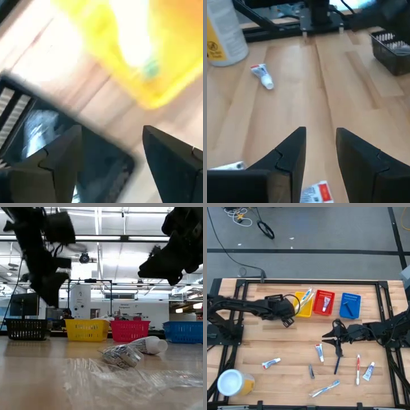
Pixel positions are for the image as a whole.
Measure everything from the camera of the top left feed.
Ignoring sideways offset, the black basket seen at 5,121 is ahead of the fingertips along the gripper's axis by 9 centimetres.
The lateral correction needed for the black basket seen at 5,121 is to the left.
